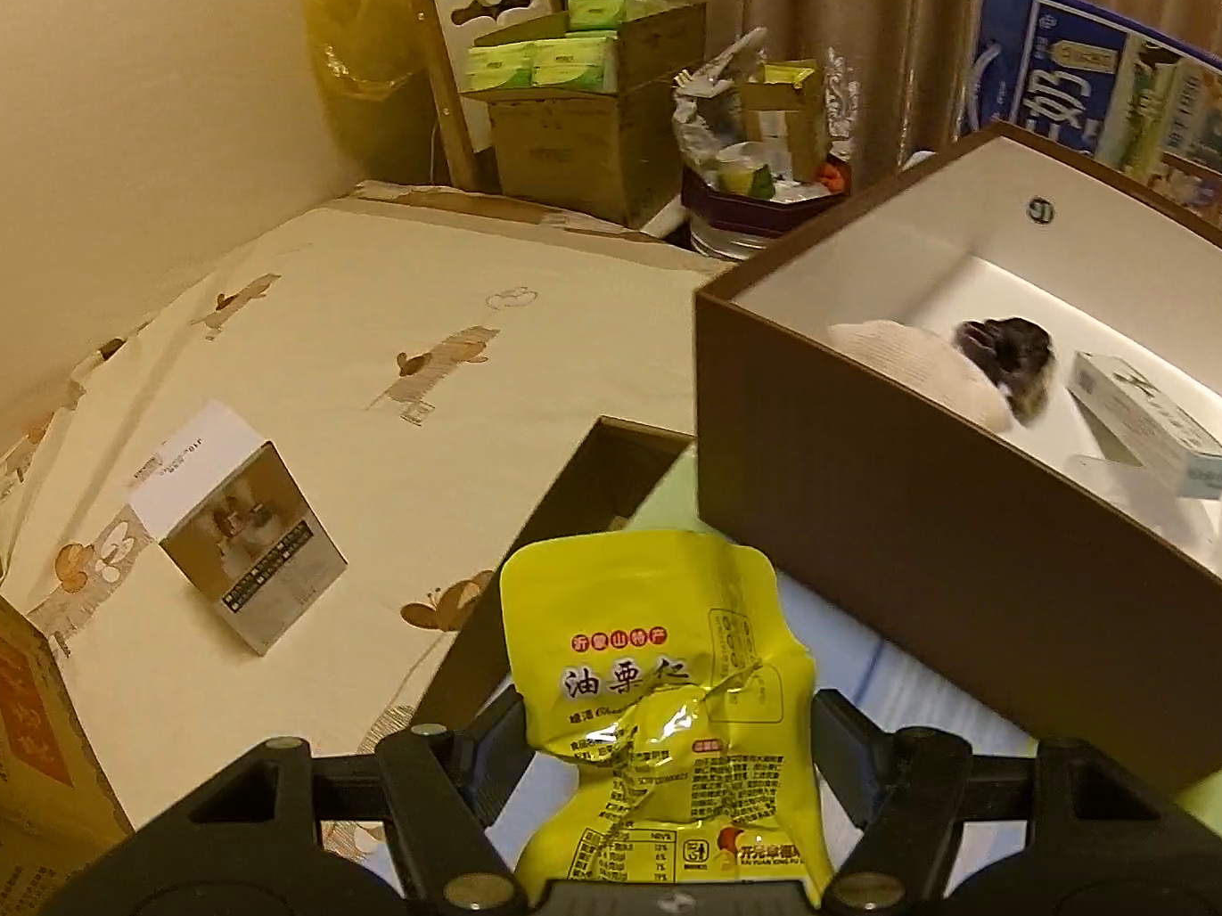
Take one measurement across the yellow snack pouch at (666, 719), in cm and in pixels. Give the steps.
Actual size ≈ 5.7 cm
Opposite edges: (526, 727), (808, 712)
Size in the image = √((808 - 526)² + (727 - 712)²) = 282 px
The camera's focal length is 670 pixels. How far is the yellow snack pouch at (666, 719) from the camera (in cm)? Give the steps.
Distance from the camera = focal length · actual size / size in the image = 670 · 5.7 / 282 = 13.5 cm
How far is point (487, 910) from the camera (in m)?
0.06
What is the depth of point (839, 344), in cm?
26.1
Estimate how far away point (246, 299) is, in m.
0.97
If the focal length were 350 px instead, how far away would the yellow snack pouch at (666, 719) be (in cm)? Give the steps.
Distance from the camera = focal length · actual size / size in the image = 350 · 5.7 / 282 = 7.1 cm
